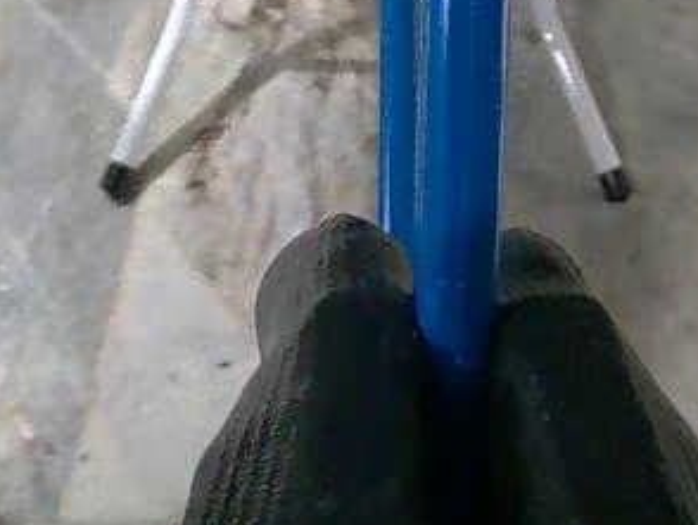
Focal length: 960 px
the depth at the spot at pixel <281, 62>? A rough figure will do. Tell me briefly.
Seen from the camera, the spot at pixel <281, 62> lies at a depth of 102 centimetres.

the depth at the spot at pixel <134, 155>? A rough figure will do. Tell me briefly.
Seen from the camera, the spot at pixel <134, 155> lies at a depth of 93 centimetres.

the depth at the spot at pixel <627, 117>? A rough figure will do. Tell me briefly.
Seen from the camera, the spot at pixel <627, 117> lies at a depth of 98 centimetres.

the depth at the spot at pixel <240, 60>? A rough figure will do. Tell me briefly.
Seen from the camera, the spot at pixel <240, 60> lies at a depth of 102 centimetres.

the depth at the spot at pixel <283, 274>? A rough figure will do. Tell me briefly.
Seen from the camera, the spot at pixel <283, 274> lies at a depth of 9 centimetres.

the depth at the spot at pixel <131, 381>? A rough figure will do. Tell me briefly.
Seen from the camera, the spot at pixel <131, 381> lies at a depth of 85 centimetres.

